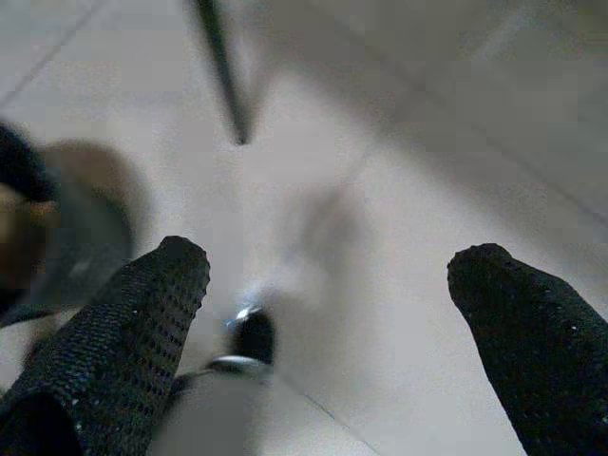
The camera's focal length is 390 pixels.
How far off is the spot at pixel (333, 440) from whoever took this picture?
583 millimeters
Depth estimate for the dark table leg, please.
425 millimeters
